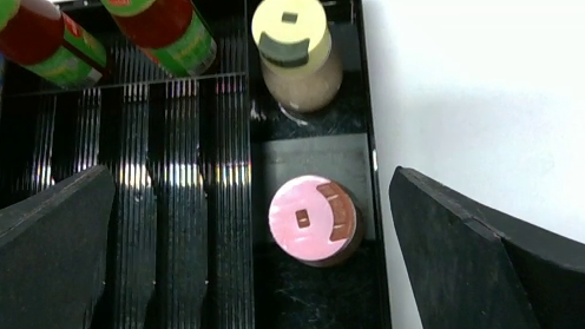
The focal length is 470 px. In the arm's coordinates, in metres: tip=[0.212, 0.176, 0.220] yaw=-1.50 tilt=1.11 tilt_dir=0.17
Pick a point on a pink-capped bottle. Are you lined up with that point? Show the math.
Pink-capped bottle: pixel (311, 221)
Spot straight below the gripper: (292, 199)
Error right in the picture ≈ 0.010 m
Error up in the picture ≈ -0.012 m
Picture right, in the arm's axes = (cos(yaw), sin(yaw)) = (cos(-1.50), sin(-1.50)) = (0.071, -0.997)
Picture up, in the arm's axes = (-sin(yaw), cos(yaw)) = (0.997, 0.071)
Move = error right × picture right + error up × picture up = 0.010 × (0.071, -0.997) + (-0.012) × (0.997, 0.071) = (-0.011, -0.011) m
Target = tip + move = (0.212, 0.176) + (-0.011, -0.011) = (0.201, 0.165) m
Distance to move = √((-0.011)² + (-0.011)²) = 0.016 m
Lined up (within 0.02 m)? 0.016 < 0.02, so yes
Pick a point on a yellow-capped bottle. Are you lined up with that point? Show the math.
Yellow-capped bottle: pixel (294, 56)
Spot straight below the gripper: (292, 199)
Error right in the picture ≈ 0.003 m
Error up in the picture ≈ 0.086 m
Picture right, in the arm's axes = (cos(yaw), sin(yaw)) = (cos(-1.50), sin(-1.50)) = (0.071, -0.997)
Picture up, in the arm's axes = (-sin(yaw), cos(yaw)) = (0.997, 0.071)
Move = error right × picture right + error up × picture up = 0.003 × (0.071, -0.997) + 0.086 × (0.997, 0.071) = (0.086, 0.003) m
Target = tip + move = (0.212, 0.176) + (0.086, 0.003) = (0.298, 0.179) m
Distance to move = √(0.086² + 0.003²) = 0.086 m
Lined up (within 0.02 m)? 0.086 ≥ 0.02, so no
